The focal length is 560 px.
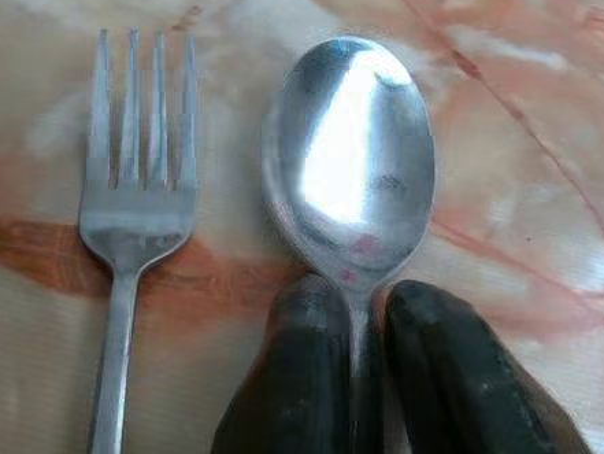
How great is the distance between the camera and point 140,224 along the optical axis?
0.104 metres

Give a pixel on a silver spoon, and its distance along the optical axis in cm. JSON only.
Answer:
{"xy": [349, 159], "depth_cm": 12.7}

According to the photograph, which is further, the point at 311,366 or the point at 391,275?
the point at 391,275

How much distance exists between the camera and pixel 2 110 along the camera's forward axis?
4.61 inches

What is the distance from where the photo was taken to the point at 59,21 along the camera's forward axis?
5.38 inches

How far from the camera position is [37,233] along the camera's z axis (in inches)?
4.05

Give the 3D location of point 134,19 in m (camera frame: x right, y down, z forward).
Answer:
(-0.042, -0.051, 0.141)

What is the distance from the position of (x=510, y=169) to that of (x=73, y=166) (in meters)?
0.096

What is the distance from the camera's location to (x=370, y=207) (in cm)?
12.2

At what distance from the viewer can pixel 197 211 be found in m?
0.109

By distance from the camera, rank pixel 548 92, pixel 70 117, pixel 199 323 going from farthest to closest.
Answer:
pixel 548 92 > pixel 70 117 > pixel 199 323

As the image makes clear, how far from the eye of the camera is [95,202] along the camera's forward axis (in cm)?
10.6

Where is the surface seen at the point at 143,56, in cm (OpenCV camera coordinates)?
(-3.7, -4.0, 13.3)

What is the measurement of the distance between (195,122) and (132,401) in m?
0.061

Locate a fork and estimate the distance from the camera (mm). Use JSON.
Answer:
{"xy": [128, 280], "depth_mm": 97}

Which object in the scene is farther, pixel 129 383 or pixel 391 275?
pixel 391 275

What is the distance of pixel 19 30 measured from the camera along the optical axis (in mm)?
133

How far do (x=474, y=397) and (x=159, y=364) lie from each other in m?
0.053

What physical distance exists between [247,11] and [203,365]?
0.322 feet
